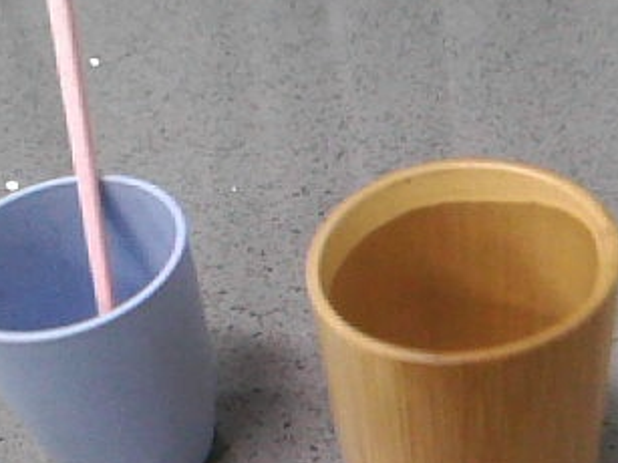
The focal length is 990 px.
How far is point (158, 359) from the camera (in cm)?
30.9
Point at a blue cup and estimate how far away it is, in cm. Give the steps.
Position in the image: (111, 389)
Opposite edges: (6, 399), (193, 274)
Apparent size = sqrt((193 - 6)**2 + (399 - 274)**2) = 225 px
Physical size ~ 7.1 cm
Distance = focal length * physical size / apparent size = 990 * 7.1 / 225 = 31.2 cm
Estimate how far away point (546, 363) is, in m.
0.236
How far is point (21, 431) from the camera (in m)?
0.397
